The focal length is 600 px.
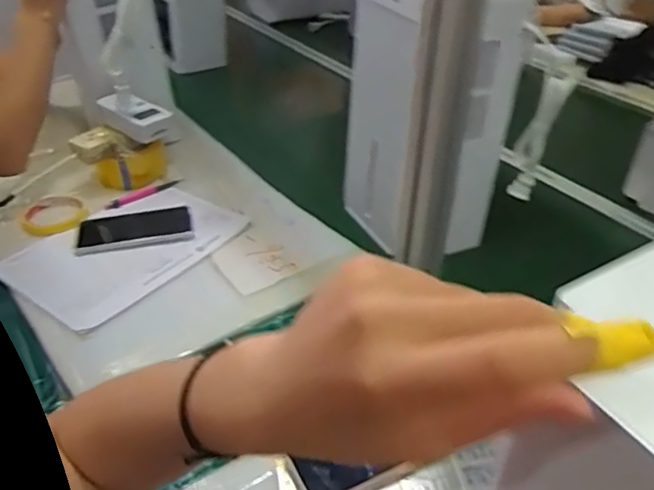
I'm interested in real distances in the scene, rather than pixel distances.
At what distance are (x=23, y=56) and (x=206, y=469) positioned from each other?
0.67 m

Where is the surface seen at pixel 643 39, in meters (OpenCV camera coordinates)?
(0.754, -0.490, 1.438)

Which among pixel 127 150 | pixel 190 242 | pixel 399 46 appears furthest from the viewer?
pixel 127 150

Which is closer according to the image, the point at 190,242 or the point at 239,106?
the point at 190,242

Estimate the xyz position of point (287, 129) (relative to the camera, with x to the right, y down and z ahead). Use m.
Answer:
(-0.098, -0.291, 1.520)

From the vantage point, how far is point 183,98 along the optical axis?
1488 mm

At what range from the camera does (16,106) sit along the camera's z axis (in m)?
0.90

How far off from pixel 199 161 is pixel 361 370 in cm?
91.7

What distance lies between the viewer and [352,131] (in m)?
0.86

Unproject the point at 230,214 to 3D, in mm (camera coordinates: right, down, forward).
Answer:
(-146, -46, 911)

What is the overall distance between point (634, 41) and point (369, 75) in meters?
0.96

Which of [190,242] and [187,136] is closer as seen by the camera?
[190,242]

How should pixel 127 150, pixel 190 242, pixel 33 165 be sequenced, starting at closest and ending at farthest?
pixel 190 242 → pixel 127 150 → pixel 33 165

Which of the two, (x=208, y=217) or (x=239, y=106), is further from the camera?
(x=239, y=106)

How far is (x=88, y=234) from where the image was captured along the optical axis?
0.87 m

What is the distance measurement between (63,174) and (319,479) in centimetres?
71.5

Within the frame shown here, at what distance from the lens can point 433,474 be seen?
1.858 feet

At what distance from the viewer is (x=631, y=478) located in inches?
7.88

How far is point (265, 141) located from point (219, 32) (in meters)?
0.32

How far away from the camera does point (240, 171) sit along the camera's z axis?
1017 mm

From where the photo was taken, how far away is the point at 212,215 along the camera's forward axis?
908mm

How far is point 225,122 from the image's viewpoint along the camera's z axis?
1.51 m

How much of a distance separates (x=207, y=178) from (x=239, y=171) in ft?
0.18
